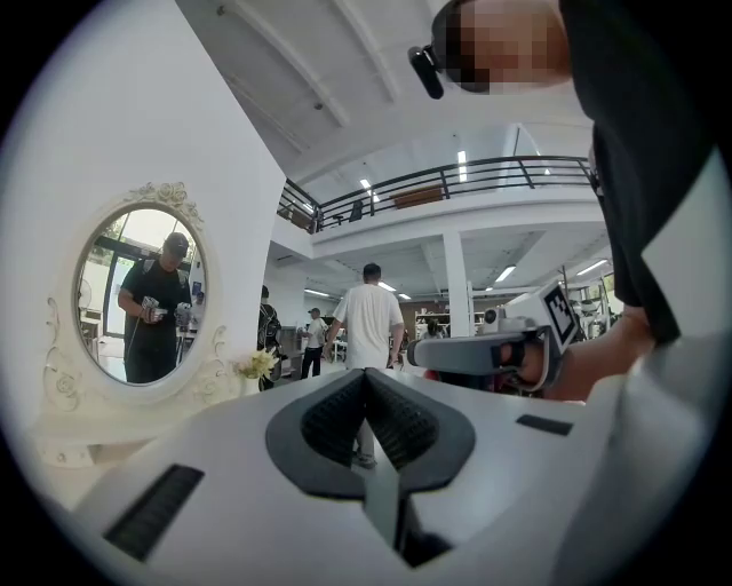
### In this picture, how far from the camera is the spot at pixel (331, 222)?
3398 mm

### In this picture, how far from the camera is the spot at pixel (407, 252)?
3134 mm

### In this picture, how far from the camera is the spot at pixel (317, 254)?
3143 mm

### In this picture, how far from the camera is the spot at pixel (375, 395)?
92 mm

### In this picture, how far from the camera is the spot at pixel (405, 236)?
2350 mm

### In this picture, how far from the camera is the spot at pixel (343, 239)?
2891 mm

